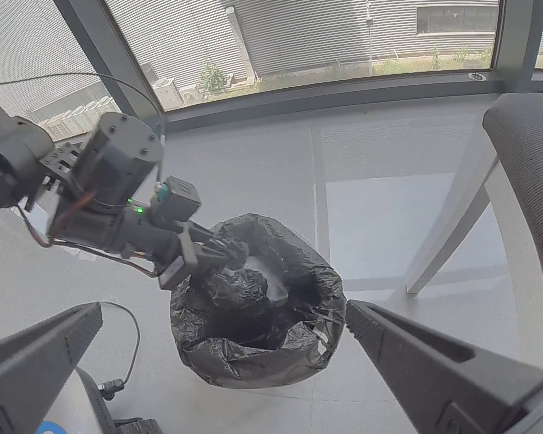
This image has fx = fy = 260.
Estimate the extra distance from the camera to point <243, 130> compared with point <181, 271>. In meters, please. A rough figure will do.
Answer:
0.61 m
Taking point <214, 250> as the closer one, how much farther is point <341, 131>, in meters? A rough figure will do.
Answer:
0.47 m
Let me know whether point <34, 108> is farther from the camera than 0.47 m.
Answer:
yes
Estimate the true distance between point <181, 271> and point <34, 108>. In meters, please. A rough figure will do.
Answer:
1.35 m
